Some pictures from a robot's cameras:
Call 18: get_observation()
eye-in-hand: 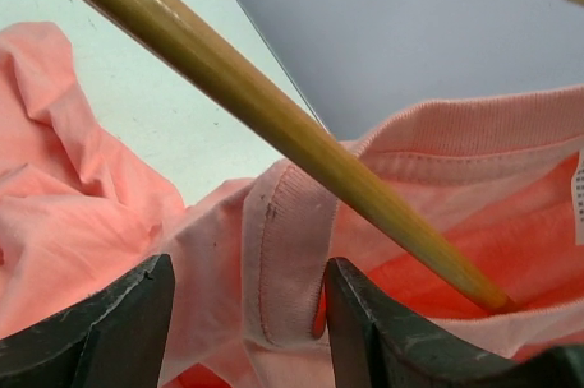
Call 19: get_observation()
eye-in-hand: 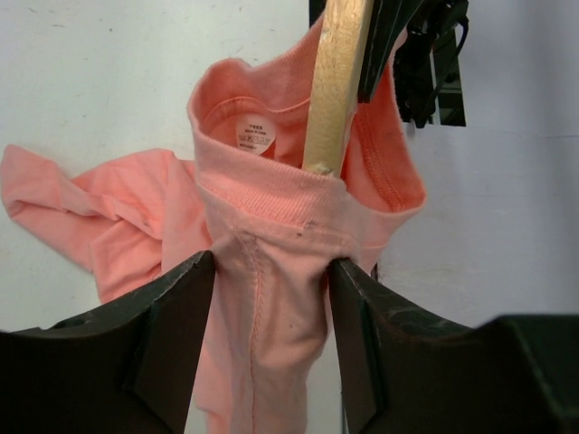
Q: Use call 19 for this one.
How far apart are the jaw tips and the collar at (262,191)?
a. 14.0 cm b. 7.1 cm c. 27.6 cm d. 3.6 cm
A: d
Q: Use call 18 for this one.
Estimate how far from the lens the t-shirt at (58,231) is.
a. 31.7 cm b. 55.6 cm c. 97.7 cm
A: a
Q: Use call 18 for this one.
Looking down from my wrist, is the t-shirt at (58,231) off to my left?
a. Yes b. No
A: a
